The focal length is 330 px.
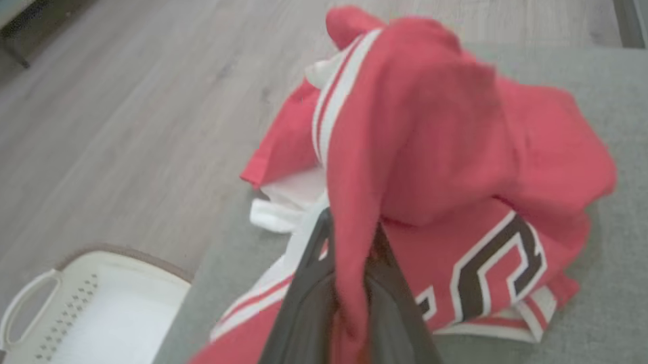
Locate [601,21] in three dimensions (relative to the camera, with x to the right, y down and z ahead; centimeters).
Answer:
(66.9, -39.1, 74.0)

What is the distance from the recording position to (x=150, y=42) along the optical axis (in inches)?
47.29

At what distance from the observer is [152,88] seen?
3.405 feet

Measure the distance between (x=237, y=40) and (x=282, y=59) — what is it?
0.706 feet

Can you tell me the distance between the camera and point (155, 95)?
1015 mm

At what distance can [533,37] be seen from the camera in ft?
2.517

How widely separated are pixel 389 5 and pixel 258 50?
0.412m

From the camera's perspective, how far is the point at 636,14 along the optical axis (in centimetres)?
66.7

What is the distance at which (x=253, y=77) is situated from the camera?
94.8 centimetres

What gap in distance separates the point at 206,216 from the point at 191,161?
0.176 m

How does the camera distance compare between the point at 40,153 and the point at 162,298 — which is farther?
the point at 40,153

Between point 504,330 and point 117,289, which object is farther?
point 117,289

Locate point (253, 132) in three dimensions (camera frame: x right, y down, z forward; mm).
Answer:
(-171, -121, 832)

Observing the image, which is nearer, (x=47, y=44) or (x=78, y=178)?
(x=78, y=178)

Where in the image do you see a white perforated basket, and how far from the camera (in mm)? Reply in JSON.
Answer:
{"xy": [82, 331], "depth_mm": 529}

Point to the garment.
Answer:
(454, 162)

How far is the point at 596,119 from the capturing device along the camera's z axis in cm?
18.4

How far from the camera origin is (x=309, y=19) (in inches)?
40.99

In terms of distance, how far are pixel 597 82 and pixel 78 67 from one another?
151.5 cm
